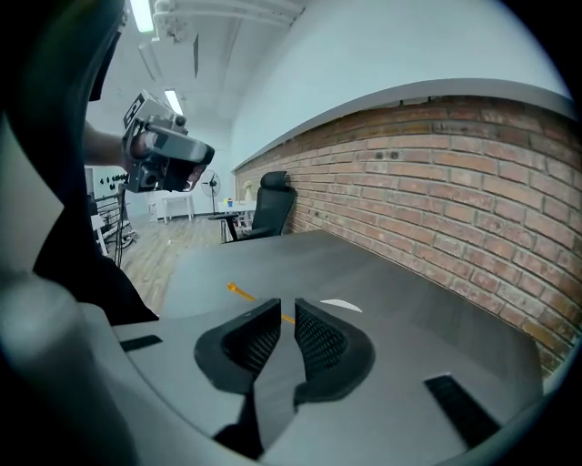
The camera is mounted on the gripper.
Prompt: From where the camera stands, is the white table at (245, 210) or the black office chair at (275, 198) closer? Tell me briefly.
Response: The black office chair is closer to the camera.

